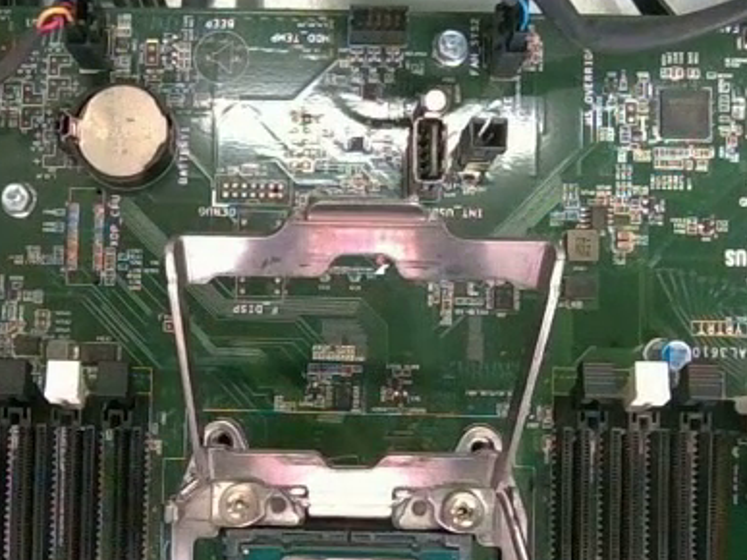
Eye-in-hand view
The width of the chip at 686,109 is 0.4 in.
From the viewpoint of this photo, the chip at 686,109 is 6.6 in away.
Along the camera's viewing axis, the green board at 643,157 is 6.6 in out.
